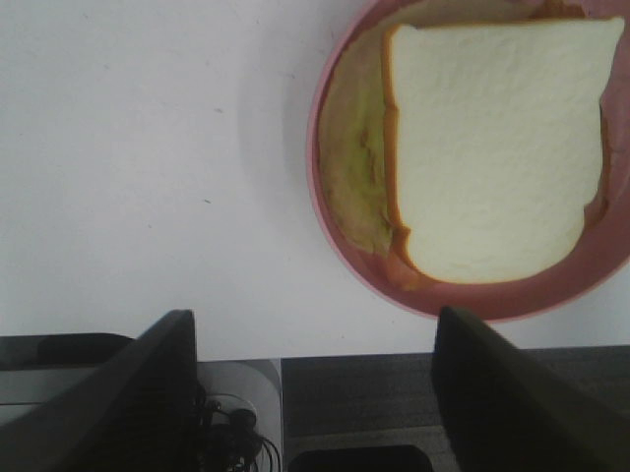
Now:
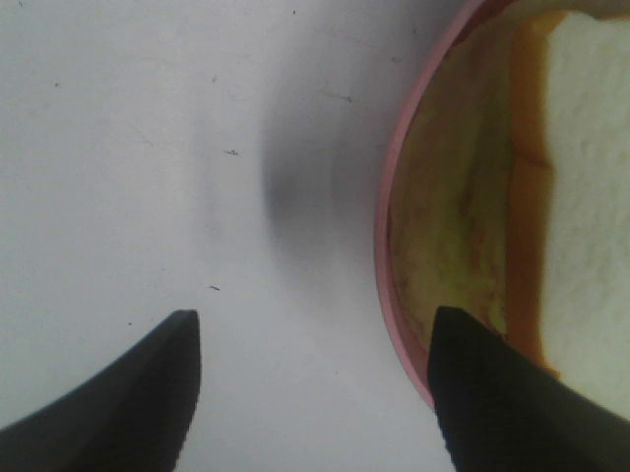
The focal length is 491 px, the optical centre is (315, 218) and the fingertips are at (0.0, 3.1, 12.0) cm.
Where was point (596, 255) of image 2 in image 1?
[425, 157]
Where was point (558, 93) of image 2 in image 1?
[398, 69]
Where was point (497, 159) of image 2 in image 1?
[378, 111]
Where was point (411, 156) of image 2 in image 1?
[330, 109]
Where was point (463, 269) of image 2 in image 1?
[365, 183]
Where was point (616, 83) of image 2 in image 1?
[429, 63]
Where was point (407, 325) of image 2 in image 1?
[331, 220]
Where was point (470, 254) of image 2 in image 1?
[369, 172]
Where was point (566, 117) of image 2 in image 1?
[403, 82]
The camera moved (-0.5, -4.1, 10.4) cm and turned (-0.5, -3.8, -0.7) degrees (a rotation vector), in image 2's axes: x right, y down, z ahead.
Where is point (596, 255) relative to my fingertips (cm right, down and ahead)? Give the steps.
Same point in image 1: (425, 157)
Lens distortion: small
Corrected for the turn = (425, 157) rotated by (0.5, 3.8, 0.7) degrees = (461, 153)
Disparity in x = 461 - 596 = -135 px
Pixels from centre = 461 - 315 = 146 px
Depth = (focal length × move right - pixels from centre × move ahead) / disparity = (491 × (-0.5) - 146 × 10.4) / (-135) = (-245.5 - 1518.4) / (-135) = -1763.9 / (-135) = 13.1 cm
Right of the camera = (x - centre x) × depth / focal length = (596 - 315) × 13.1 / 491 = 7.5 cm
Down from the camera = (y - centre y) × depth / focal length = (255 - 218) × 13.1 / 491 = 1.0 cm
From the fingertips = (right, down, depth) - fingertips = (7.5, 1.0, 13.1) - (0.0, 3.1, 12.0) = (7.5, -2.1, 1.1) cm
Would closing now pinch that exact spot? no
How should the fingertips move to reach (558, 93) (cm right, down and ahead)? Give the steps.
Same point in image 1: (398, 69)
Lens distortion: small
Corrected for the turn = (398, 69) rotated by (0.5, 3.8, 0.7) degrees = (434, 63)
Disparity in x = 434 - 558 = -124 px
Pixels from centre = 434 - 315 = 119 px
Depth = (focal length × move right - pixels from centre × move ahead) / disparity = (491 × (-0.5) - 119 × 10.4) / (-124) = (-245.5 - 1237.6) / (-124) = -1483.1 / (-124) = 12.0 cm
Right of the camera = (x - centre x) × depth / focal length = (558 - 315) × 12.0 / 491 = 5.9 cm
Down from the camera = (y - centre y) × depth / focal length = (93 - 218) × 12.0 / 491 = -3.1 cm
From the fingertips = (right, down, depth) - fingertips = (5.9, -3.1, 12.0) - (0.0, 3.1, 12.0) = (5.9, -6.2, 0.0) cm
Would closing now pinch that exact spot? no
